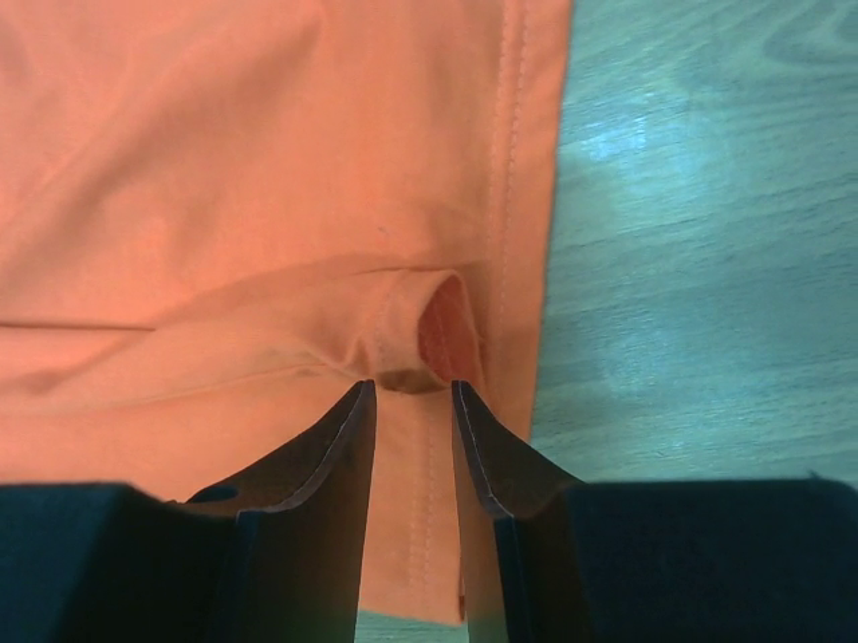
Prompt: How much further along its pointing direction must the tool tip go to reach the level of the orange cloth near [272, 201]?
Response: Something like 2.6 inches.

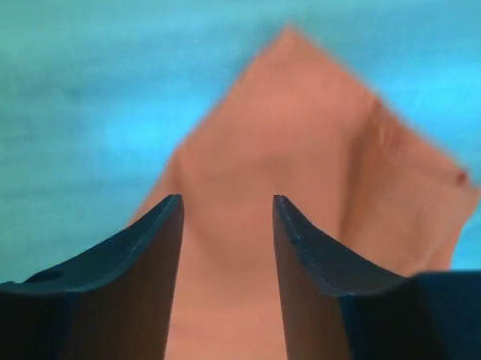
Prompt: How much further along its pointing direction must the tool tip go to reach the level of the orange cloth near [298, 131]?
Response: Something like 2.2 inches.

